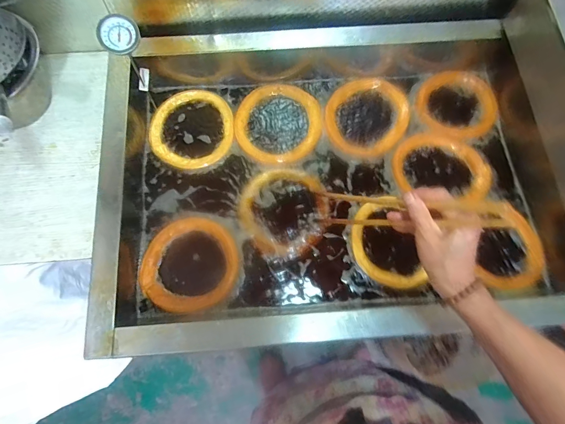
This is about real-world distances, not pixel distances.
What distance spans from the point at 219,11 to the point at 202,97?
0.168 metres

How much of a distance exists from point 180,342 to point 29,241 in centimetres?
33.6

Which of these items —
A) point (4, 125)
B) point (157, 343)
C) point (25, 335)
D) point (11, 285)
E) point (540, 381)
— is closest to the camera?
point (540, 381)

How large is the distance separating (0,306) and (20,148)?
31.0 centimetres

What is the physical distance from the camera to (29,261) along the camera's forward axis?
0.589 metres

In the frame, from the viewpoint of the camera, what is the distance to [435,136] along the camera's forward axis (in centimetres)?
71.2

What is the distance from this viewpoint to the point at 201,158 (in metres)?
0.703

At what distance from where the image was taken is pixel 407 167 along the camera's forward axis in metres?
0.706

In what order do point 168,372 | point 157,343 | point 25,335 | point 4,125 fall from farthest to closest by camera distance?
point 168,372 > point 25,335 > point 157,343 > point 4,125

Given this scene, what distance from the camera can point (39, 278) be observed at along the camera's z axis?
64.3 centimetres

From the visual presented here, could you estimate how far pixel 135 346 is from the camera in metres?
0.521

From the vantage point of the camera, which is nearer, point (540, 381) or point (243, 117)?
point (540, 381)

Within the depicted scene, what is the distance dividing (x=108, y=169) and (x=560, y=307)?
766 millimetres

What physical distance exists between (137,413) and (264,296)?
0.897m

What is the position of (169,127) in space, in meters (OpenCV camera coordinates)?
(-0.236, -0.177, 0.728)

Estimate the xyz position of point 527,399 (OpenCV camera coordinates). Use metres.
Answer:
(0.234, 0.179, 0.334)

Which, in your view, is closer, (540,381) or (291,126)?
(540,381)

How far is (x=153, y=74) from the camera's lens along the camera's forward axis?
0.741 meters

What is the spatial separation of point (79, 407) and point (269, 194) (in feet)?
3.538

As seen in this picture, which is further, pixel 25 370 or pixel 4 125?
pixel 25 370

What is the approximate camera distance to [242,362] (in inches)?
47.86

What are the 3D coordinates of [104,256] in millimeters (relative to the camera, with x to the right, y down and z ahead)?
(-283, 71, 556)

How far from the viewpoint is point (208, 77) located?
0.765 meters
